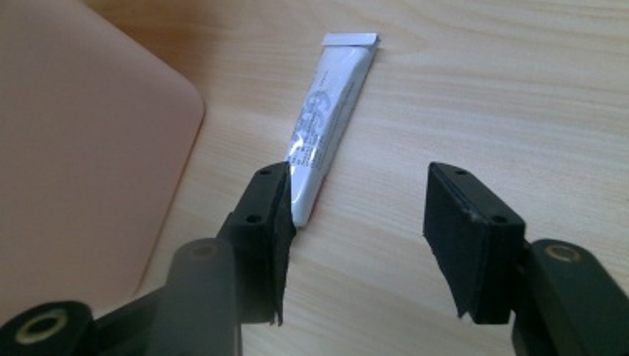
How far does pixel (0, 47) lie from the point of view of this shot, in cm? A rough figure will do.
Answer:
approx. 13 centimetres
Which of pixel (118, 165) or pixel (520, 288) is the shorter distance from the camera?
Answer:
pixel (520, 288)
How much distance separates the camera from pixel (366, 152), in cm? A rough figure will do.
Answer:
approx. 20 centimetres
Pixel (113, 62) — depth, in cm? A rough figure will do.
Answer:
approx. 17 centimetres
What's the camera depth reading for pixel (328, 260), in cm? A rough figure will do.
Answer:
approx. 19 centimetres
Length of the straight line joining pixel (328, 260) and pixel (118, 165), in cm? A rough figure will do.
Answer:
approx. 12 centimetres
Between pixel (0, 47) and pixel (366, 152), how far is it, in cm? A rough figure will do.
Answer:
approx. 16 centimetres
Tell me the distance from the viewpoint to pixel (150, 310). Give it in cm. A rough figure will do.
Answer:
approx. 7 centimetres
